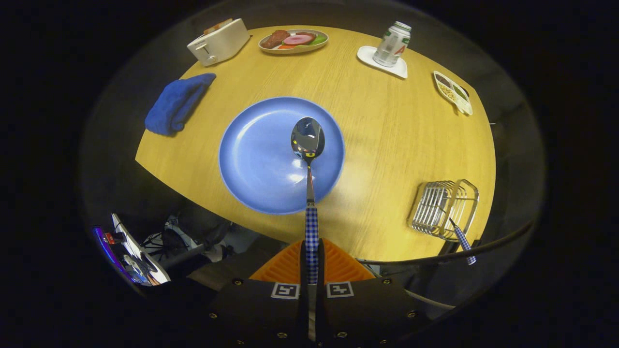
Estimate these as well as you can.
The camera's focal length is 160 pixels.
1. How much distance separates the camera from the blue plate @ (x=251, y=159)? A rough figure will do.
26 centimeters or so.
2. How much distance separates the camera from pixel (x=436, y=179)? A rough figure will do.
25 centimeters or so.
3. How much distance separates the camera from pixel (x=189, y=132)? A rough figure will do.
28 centimeters or so.
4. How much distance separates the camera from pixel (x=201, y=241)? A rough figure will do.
57 centimeters or so.
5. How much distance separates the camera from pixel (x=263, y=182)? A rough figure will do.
25 centimeters or so.
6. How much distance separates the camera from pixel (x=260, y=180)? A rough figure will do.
25 centimeters or so.
